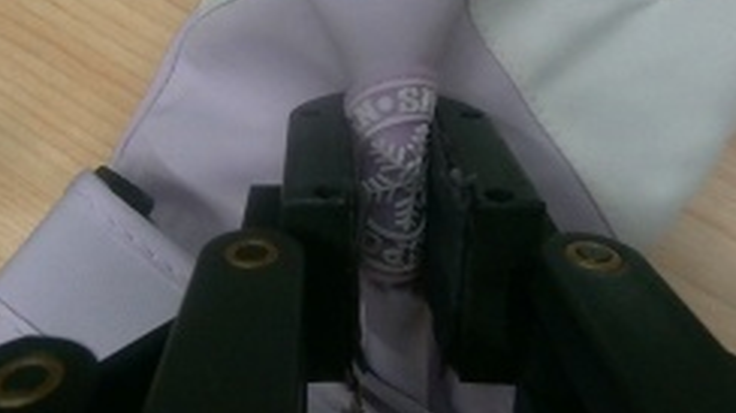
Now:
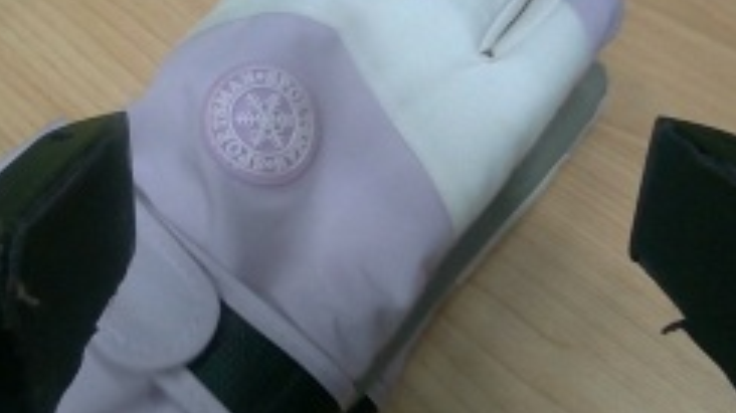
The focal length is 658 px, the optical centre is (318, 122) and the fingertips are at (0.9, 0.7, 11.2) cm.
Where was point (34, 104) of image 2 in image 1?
[51, 62]
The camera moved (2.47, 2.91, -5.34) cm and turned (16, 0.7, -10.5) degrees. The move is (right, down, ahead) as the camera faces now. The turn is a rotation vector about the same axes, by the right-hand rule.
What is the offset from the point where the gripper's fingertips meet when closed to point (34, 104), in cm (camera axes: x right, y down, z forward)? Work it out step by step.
Match in image 1: (51, 62)
Lens distortion: small
Corrected for the turn = (51, 62) rotated by (-16, -0.7, 10.5) degrees = (39, 197)
Disparity in y = 197 - 104 = 93 px
Pixels from centre = 197 - 122 = 75 px
Depth = (focal length · move down - pixels from centre · move ahead) / disparity = (658 · 2.91 - 75 · (-5.34)) / 93 = (1914.78 - (-400.5)) / 93 = 2315.28 / 93 = 24.9 cm
Right of the camera = (x - centre x) · depth / focal length = (34 - 318) · 24.9 / 658 = -10.7 cm
Down from the camera = (y - centre y) · depth / focal length = (104 - 122) · 24.9 / 658 = -0.7 cm
From the fingertips = (right, down, depth) - fingertips = (-10.7, -0.7, 24.9) - (0.9, 0.7, 11.2) = (-11.6, -1.4, 13.7) cm
Would the fingertips close on that exact spot? no
